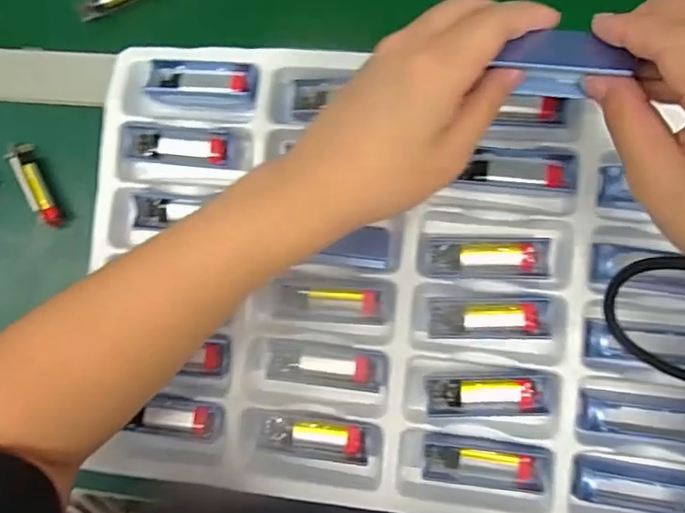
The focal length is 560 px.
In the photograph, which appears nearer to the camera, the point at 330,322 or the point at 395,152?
the point at 395,152

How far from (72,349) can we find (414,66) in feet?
0.76

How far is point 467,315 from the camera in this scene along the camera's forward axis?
37.9 centimetres

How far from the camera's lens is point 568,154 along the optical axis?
37.4cm

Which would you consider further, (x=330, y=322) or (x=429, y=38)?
(x=330, y=322)

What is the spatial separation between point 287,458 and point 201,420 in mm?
69

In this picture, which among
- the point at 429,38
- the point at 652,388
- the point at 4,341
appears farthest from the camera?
the point at 652,388

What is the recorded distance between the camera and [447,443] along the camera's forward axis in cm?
37.7

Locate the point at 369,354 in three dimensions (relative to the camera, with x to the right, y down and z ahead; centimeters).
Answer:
(1.9, 6.8, 38.6)

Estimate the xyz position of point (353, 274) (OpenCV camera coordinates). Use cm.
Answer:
(0.7, 1.3, 39.0)

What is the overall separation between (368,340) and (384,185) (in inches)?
5.65

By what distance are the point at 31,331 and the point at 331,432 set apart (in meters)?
0.20

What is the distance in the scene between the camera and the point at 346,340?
38.8 cm

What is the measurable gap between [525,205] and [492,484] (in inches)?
7.44

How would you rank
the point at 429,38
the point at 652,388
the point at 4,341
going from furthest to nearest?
the point at 652,388, the point at 4,341, the point at 429,38

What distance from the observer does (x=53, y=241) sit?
43.3 centimetres

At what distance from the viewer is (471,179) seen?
1.278ft

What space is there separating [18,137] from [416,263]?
0.32 metres

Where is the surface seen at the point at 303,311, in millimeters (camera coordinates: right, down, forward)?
(-27, 38, 388)

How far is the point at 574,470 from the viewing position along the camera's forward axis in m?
0.37

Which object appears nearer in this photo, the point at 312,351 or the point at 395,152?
the point at 395,152

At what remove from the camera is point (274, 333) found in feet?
1.27

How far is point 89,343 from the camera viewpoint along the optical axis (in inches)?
11.76
